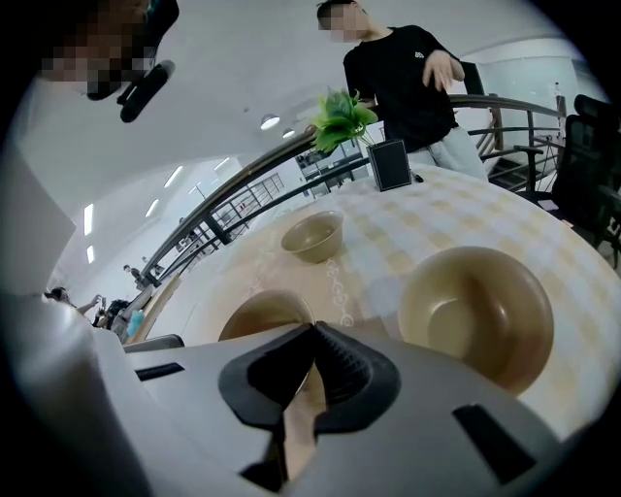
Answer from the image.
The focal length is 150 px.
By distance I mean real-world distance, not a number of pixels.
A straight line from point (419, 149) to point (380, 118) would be 228 mm long.
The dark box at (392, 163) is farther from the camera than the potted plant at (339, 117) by 66 mm.
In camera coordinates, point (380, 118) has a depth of 498 mm.
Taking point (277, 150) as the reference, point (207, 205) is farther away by 146 mm.
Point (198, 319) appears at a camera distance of 284 mm.
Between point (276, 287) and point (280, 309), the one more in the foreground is point (280, 309).
